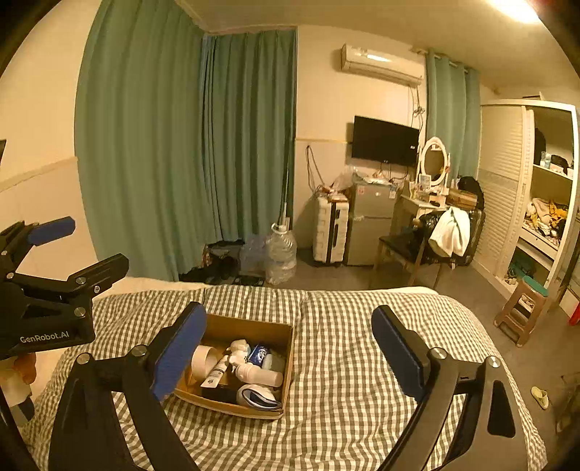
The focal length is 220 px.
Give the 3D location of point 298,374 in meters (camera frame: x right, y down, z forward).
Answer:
(0.020, 0.299, 0.442)

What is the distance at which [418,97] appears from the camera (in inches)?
65.57

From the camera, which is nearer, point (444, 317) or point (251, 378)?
point (251, 378)

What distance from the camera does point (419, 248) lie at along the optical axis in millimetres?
1395

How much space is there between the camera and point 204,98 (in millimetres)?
1694

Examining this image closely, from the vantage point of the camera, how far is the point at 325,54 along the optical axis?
1.557 m

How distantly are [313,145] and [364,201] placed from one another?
2.371ft

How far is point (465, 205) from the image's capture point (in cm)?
174.7

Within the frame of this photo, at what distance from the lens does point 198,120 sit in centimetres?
177.9

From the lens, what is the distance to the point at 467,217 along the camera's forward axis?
1101 millimetres

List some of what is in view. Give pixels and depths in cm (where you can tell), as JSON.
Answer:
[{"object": "small fridge", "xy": [370, 221], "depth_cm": 195.6}, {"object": "stool", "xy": [522, 308]}, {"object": "open wardrobe", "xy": [544, 203]}, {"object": "grey checked bedspread", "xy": [348, 362], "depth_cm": 45.4}, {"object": "white suitcase", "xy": [330, 236], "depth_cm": 198.5}]

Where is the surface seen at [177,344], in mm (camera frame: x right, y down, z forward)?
(-50, 46, 84)

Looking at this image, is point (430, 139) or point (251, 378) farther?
point (430, 139)

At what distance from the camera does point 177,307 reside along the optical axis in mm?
602

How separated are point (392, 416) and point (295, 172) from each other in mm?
2081

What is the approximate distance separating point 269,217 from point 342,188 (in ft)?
2.574

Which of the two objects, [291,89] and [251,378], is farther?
[291,89]

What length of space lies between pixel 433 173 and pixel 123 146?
8.961ft
